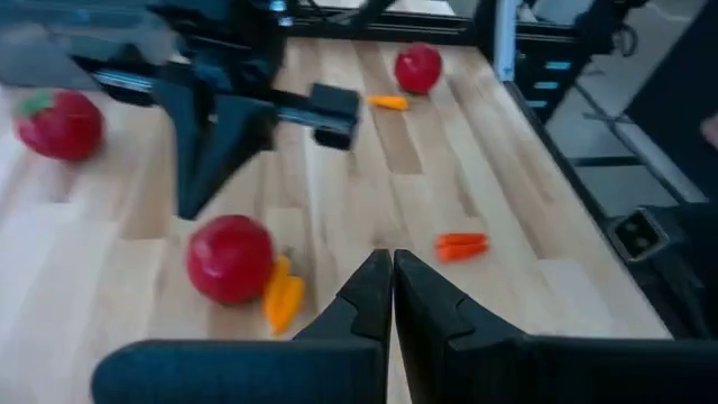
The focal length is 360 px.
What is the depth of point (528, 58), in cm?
65.6
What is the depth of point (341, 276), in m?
0.323
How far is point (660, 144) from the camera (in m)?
1.878
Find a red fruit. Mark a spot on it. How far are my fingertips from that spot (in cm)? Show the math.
Where the fingertips would meet: at (395, 268), depth ≈ 11.0 cm
Red fruit: at (230, 254), depth ≈ 26.2 cm
Forward = object depth - fingertip depth = 26.2 - 11.0 = 15.2 cm
Right of the fingertips ≈ -10.5 cm
Down from the fingertips ≈ 1.6 cm
Distance = √(forward² + right² + down²) = √(15.2² + (-10.5)² + 1.6²) = 18.5 cm
